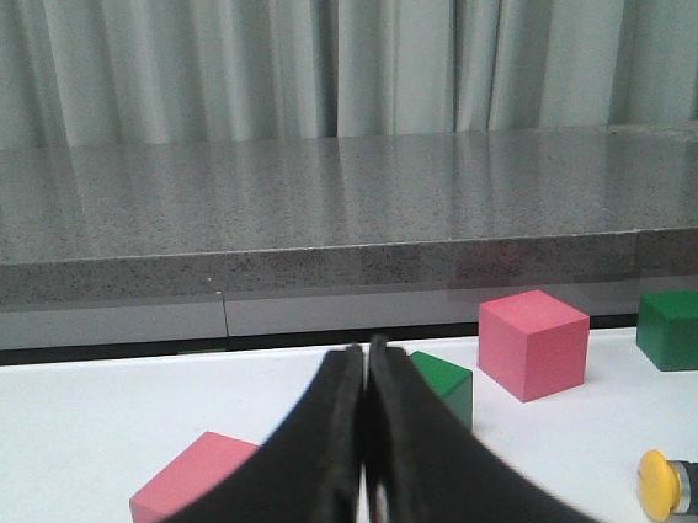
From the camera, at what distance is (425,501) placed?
0.066 metres

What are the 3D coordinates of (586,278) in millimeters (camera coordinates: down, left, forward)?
(16, -217, 548)

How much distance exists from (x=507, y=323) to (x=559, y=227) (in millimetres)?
136

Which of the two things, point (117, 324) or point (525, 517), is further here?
point (117, 324)

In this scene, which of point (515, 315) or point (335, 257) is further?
point (335, 257)

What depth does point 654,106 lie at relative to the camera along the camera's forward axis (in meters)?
1.154

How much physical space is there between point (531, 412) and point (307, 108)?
31.40 inches

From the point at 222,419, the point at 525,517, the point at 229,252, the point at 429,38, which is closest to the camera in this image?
the point at 525,517

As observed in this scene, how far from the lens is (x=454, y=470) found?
0.241ft

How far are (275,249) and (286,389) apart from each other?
12.0cm

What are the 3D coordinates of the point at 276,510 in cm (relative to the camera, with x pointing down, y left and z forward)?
(2.6, 0.8, 6.5)

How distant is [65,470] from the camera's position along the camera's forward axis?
1.392 ft

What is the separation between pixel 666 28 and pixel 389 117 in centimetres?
53.9

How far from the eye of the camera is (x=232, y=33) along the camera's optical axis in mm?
1055

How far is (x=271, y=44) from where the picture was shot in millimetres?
1104

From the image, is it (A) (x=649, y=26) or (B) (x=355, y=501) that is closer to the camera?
(B) (x=355, y=501)

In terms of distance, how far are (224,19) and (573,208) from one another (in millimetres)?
727

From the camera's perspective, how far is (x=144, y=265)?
0.530 meters

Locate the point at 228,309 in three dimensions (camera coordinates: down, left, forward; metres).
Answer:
(0.044, 0.111, 0.558)

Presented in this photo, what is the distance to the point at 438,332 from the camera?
0.570 metres

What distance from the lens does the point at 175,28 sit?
1.077 meters

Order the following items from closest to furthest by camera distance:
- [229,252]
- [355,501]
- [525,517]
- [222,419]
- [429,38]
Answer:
1. [525,517]
2. [355,501]
3. [222,419]
4. [229,252]
5. [429,38]

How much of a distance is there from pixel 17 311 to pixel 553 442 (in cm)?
46.1
